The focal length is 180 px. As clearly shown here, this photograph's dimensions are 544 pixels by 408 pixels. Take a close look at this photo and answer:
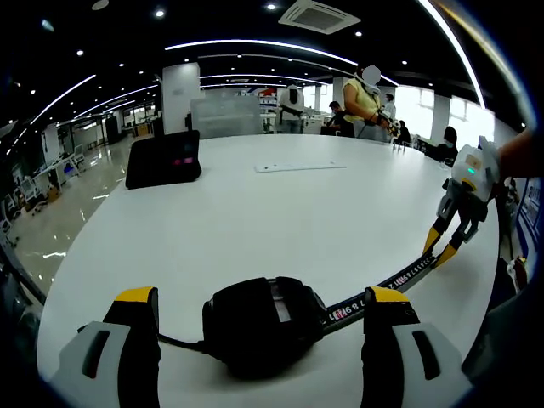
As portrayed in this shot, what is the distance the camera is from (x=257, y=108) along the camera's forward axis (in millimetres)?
1094

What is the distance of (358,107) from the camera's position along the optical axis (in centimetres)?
114.5

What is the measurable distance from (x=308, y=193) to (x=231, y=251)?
226mm

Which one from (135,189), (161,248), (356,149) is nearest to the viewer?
(161,248)

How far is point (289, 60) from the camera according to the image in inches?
160.75

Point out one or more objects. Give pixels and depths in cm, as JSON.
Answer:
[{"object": "black tape measure case", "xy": [255, 333], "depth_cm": 8.1}]

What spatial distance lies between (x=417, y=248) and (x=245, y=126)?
1149mm

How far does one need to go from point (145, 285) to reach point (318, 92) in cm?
693.5

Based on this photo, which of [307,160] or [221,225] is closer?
[221,225]

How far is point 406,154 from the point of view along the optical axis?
98.9 cm

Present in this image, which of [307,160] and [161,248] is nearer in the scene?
[161,248]

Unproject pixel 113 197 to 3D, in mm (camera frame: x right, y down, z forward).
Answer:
(-434, -28, 365)

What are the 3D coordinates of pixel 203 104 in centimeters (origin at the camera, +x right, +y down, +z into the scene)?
(-41.4, -66.0, 96.6)

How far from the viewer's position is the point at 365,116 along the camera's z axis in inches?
45.37

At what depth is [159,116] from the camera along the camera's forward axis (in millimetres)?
4083

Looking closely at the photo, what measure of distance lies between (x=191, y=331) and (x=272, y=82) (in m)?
6.818

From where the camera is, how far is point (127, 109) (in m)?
4.012

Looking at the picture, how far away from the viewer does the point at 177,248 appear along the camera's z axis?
9.24 inches
